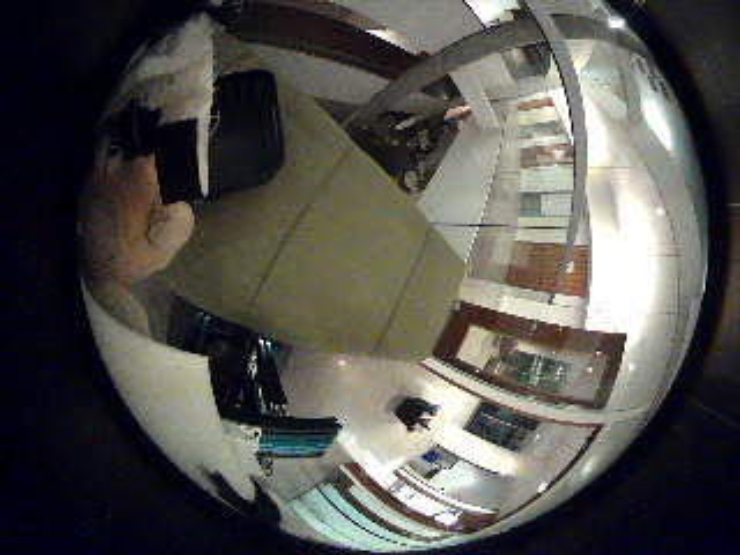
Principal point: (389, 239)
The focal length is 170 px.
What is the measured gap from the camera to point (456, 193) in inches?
132.25

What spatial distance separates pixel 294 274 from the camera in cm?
50.7

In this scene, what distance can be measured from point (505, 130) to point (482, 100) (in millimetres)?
966

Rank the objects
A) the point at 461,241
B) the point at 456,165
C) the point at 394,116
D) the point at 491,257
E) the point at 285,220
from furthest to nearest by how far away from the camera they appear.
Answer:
the point at 394,116 → the point at 456,165 → the point at 461,241 → the point at 491,257 → the point at 285,220

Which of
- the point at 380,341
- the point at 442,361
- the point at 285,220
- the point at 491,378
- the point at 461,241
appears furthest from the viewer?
the point at 461,241

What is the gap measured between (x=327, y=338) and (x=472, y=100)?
540.8cm

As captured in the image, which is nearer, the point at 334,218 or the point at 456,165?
the point at 334,218

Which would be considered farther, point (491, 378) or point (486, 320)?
point (486, 320)

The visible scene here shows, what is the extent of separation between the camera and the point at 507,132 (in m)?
3.30

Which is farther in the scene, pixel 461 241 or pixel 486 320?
pixel 461 241

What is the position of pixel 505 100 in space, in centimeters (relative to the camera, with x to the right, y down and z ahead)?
(404.1, -475.1, 418.2)

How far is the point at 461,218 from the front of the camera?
2.91m

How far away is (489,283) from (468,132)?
4.77 m

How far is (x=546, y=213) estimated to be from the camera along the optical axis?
6.099 feet

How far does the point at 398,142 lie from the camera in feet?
20.33

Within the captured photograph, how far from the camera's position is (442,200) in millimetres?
3535

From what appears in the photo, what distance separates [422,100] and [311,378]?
7319 millimetres

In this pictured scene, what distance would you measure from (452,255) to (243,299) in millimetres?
1102

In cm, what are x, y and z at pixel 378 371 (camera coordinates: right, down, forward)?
(-10.9, 129.8, 139.8)

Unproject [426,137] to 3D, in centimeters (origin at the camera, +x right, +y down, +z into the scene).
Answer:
(150.0, -399.1, 625.7)

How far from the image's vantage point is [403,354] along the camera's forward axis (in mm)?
864

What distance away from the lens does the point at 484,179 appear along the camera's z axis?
3057 mm

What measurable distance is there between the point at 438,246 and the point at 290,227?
0.78m
